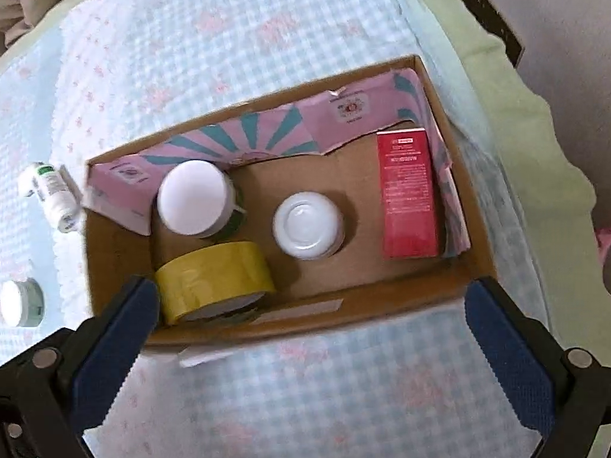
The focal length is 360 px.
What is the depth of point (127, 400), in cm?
32.5
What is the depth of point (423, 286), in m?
0.239
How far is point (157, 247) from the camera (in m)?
0.362
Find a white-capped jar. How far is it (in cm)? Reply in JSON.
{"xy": [307, 221], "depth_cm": 29.0}
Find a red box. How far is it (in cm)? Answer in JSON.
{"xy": [409, 205], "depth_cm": 27.6}
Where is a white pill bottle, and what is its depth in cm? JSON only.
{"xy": [41, 179], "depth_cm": 40.4}
